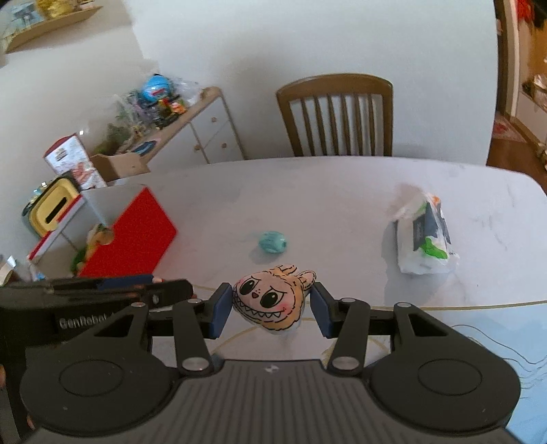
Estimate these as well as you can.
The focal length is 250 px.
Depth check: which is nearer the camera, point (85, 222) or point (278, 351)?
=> point (278, 351)
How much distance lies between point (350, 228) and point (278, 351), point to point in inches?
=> 7.4
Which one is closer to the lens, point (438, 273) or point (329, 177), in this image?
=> point (438, 273)
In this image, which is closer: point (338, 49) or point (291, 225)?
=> point (291, 225)
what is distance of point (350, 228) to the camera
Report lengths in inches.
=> 13.4
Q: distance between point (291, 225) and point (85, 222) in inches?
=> 19.0
